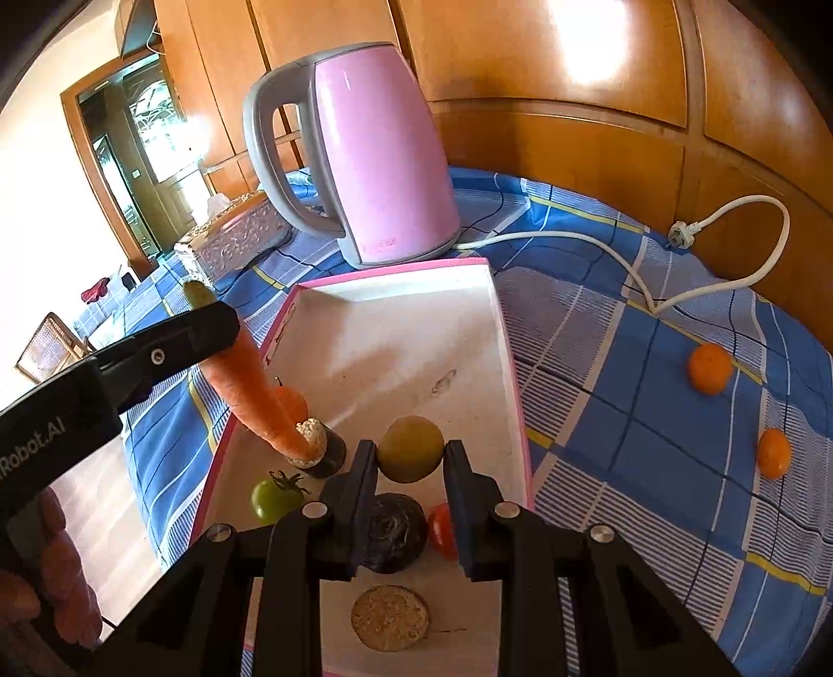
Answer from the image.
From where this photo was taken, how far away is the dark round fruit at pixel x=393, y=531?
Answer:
About 5.4 in
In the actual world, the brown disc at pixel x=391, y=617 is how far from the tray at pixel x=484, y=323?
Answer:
About 8.2 in
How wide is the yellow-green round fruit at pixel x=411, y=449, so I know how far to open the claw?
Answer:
About 0.9 in
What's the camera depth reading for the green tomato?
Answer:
About 6.0 in
